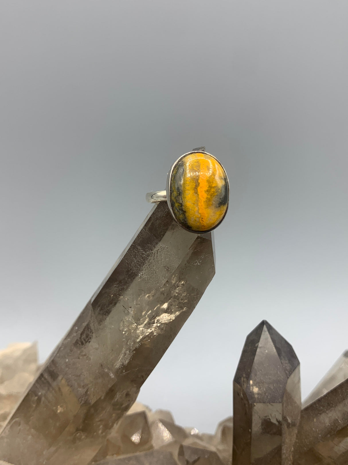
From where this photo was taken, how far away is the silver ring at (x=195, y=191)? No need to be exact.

12 cm.

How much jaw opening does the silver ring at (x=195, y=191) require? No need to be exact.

2 cm.

